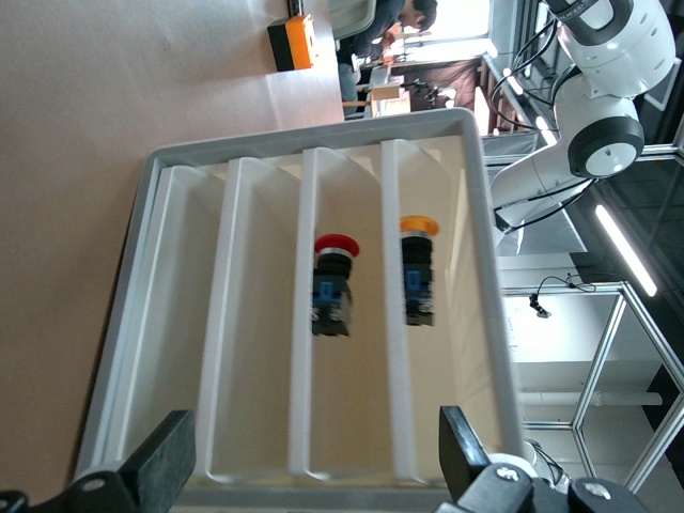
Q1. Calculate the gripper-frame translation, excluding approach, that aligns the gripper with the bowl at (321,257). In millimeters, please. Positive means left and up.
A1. No bowl in this image.

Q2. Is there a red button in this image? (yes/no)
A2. Yes.

